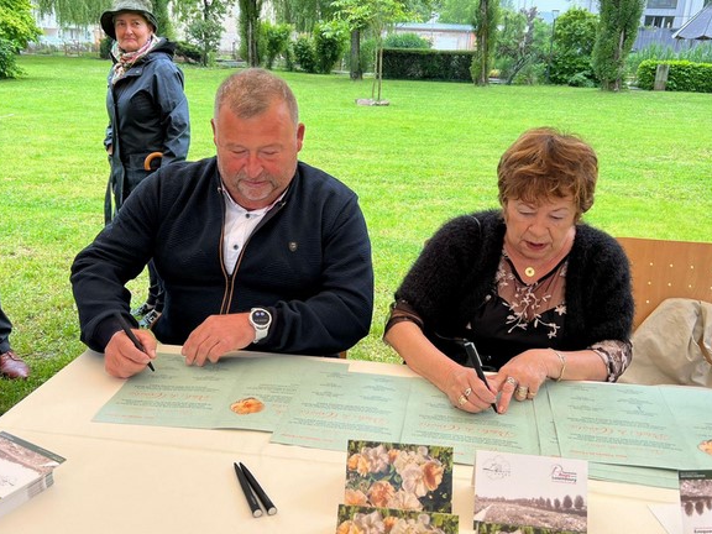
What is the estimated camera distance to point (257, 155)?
1713 mm

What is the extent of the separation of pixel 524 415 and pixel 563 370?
0.21 meters

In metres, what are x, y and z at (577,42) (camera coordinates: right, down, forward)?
(6.71, -6.79, 20.46)

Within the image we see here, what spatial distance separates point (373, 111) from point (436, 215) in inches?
272

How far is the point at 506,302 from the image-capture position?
1.79m

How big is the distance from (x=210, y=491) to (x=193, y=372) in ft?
1.44

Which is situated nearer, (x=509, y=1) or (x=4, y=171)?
(x=4, y=171)

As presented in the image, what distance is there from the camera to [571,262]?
1.75 m

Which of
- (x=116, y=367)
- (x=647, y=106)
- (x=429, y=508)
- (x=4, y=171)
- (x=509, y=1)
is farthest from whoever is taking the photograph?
(x=509, y=1)

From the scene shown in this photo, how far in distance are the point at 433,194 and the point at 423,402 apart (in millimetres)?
5227

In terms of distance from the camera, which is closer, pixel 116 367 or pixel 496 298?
pixel 116 367

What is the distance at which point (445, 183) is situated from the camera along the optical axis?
6.93m

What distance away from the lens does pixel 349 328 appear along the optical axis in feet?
5.70

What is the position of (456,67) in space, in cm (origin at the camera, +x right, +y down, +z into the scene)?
(319, -633, 2136)

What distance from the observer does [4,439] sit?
111 centimetres

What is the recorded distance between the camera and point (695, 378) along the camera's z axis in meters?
2.08

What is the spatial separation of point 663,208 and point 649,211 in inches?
9.5

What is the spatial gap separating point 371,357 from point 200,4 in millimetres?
22398

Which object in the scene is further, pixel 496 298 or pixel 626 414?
pixel 496 298

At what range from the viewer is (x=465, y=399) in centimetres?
134

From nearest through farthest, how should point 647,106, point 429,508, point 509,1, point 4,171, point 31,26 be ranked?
1. point 429,508
2. point 4,171
3. point 647,106
4. point 31,26
5. point 509,1

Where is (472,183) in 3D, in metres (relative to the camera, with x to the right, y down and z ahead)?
(1.21, -0.86, 6.98)

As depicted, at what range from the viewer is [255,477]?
3.62ft
